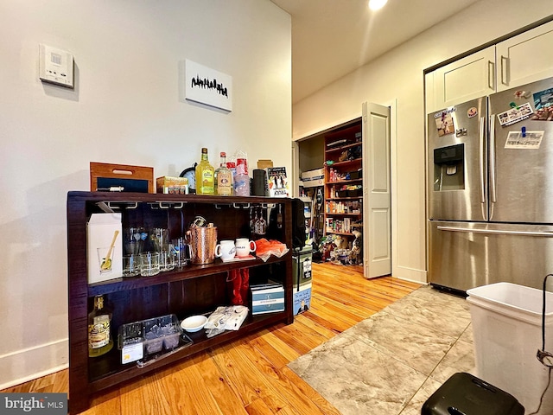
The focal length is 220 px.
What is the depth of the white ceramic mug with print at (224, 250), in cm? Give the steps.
Endpoints: (225, 240), (225, 261)
Physical span ≈ 13.4 cm
Apparent span = 261 - 240 = 21 px
Depth = focal length * physical span / apparent span = 220 * 13.4 / 21 = 140.4 cm
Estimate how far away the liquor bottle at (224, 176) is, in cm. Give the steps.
Endpoints: (223, 151), (223, 195)
Physical span ≈ 27.5 cm
Apparent span = 195 - 151 = 44 px
Depth = focal length * physical span / apparent span = 220 * 27.5 / 44 = 137.5 cm
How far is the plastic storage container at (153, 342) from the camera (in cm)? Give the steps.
Endpoints: (117, 346), (181, 330)
Physical span ≈ 35.0 cm
Apparent span = sqrt((181 - 117)^2 + (346 - 330)^2) = 66 px
Depth = focal length * physical span / apparent span = 220 * 35.0 / 66 = 116.7 cm
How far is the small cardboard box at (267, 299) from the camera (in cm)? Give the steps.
Endpoints: (250, 299), (284, 299)
Physical span ≈ 23.3 cm
Apparent span = 284 - 250 = 34 px
Depth = focal length * physical span / apparent span = 220 * 23.3 / 34 = 150.8 cm
